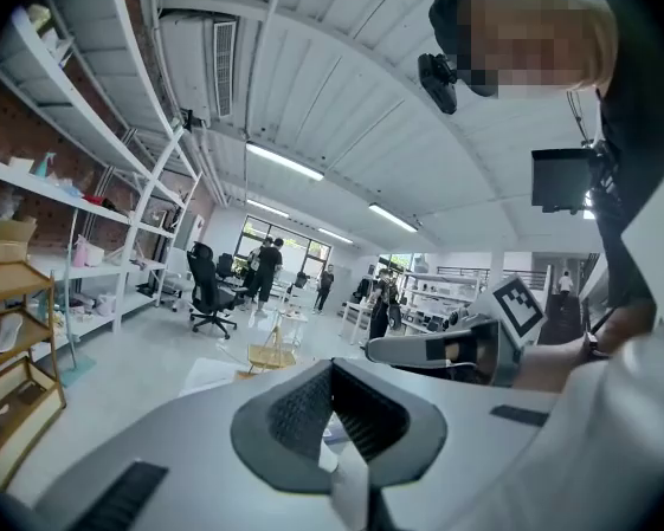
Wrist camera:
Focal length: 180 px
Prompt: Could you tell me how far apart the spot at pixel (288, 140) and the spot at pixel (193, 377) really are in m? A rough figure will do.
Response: Approximately 3.0 m.

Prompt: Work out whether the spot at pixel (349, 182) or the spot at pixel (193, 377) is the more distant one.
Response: The spot at pixel (349, 182).

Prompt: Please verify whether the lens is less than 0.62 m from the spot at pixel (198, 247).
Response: No.

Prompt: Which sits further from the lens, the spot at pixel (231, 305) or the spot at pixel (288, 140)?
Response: The spot at pixel (288, 140).

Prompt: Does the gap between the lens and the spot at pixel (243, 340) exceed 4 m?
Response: No.

